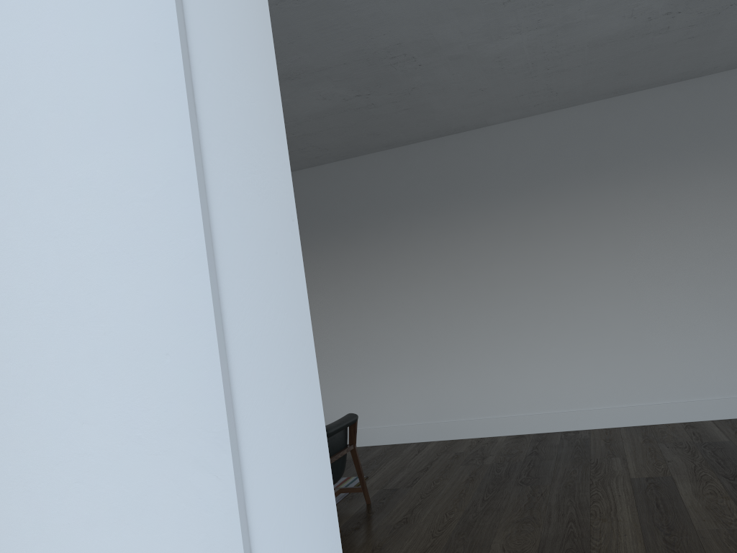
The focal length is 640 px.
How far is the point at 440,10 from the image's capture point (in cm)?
399

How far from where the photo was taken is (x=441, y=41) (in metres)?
4.45

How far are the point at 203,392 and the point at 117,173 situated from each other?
565mm

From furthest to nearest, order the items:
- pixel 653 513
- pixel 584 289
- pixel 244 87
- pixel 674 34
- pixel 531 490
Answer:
pixel 584 289, pixel 674 34, pixel 531 490, pixel 653 513, pixel 244 87

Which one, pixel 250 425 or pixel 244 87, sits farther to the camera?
pixel 244 87

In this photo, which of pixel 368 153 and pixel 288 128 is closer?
pixel 288 128

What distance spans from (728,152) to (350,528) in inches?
190

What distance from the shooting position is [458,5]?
396 centimetres

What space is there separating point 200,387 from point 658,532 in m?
3.08

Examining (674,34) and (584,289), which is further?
(584,289)

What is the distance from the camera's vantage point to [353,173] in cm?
723

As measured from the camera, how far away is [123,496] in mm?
1507

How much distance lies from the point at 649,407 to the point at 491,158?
2.93m

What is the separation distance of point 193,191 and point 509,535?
314cm

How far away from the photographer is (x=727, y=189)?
5988 mm

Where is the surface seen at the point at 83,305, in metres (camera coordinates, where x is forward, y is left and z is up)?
(1.56, 0.69, -0.07)

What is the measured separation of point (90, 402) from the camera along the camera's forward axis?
1.55 meters

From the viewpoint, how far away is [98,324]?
154 cm

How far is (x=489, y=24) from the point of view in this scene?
4.30 metres

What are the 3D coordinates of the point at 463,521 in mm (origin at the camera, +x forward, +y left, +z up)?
(4136, -613, -1588)

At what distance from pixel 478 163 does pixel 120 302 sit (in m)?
5.67

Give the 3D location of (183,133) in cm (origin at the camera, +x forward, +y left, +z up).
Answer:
(147, 43, 33)

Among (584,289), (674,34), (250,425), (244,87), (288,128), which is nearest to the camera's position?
(250,425)
